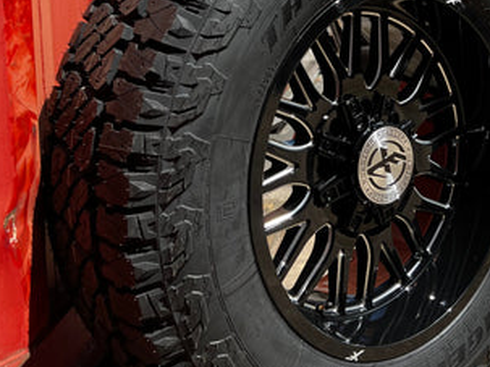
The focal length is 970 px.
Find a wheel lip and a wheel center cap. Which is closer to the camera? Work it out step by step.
Wheel lip: at (261, 146), depth: about 123.0 cm
Wheel center cap: at (385, 165), depth: about 145.0 cm
Compare the depths: 123.0 < 145.0
Answer: wheel lip
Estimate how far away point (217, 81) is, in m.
1.18
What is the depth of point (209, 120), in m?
1.17
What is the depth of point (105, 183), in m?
1.16
